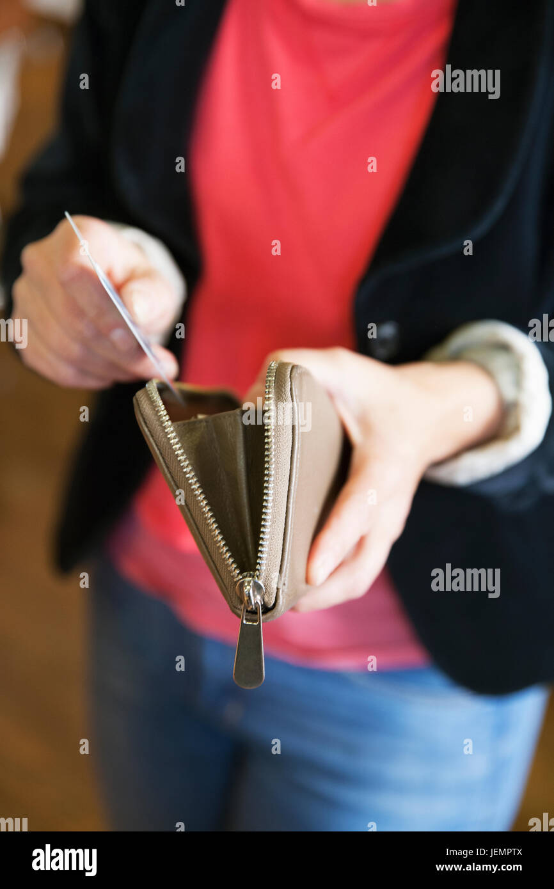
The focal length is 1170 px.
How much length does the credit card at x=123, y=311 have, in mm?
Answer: roughly 97 millimeters
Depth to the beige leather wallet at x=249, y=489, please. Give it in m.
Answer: roughly 0.499 meters
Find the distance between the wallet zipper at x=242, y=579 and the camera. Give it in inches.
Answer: roughly 19.1 inches
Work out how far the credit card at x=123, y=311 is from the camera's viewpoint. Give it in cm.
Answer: roughly 50.1 centimeters
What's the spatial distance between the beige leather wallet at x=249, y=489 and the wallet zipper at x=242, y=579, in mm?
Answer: roughly 40 millimeters
